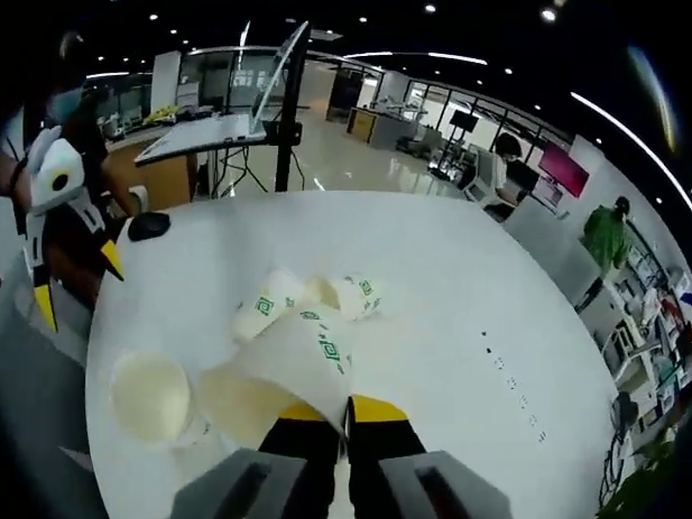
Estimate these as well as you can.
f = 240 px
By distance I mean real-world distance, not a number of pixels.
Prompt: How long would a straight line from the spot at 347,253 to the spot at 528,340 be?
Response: ~422 mm

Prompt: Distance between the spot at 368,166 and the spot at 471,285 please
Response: ~3093 mm

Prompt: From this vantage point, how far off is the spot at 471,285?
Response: ~443 mm

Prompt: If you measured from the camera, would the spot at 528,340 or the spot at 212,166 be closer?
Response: the spot at 528,340

